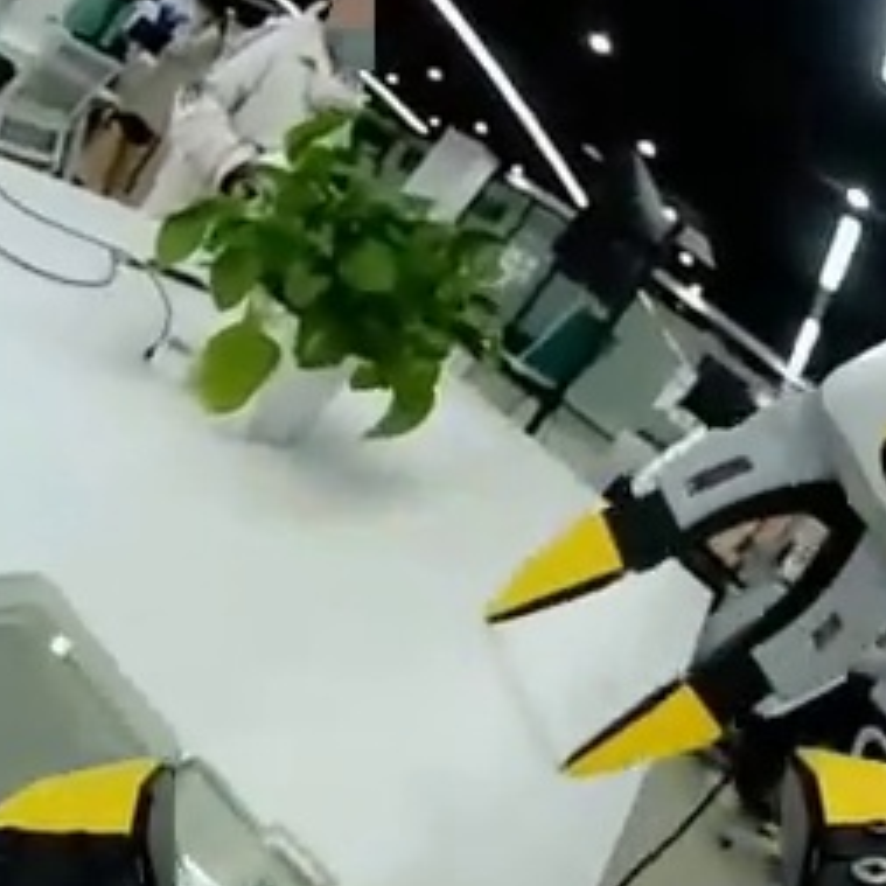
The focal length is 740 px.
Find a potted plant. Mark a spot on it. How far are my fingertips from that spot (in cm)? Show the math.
Where the fingertips would meet: at (493, 789), depth: about 11.6 cm
Potted plant: at (341, 288), depth: about 64.8 cm
Ahead = object depth - fingertip depth = 64.8 - 11.6 = 53.2 cm
Right of the fingertips: about -12.1 cm
Down from the fingertips: about -19.8 cm
Distance = sqrt(ahead^2 + right^2 + down^2) = sqrt(53.2^2 + (-12.1)^2 + (-19.8)^2) = 58.0 cm
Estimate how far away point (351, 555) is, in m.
0.635
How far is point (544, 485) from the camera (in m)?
1.474
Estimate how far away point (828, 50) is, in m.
2.981
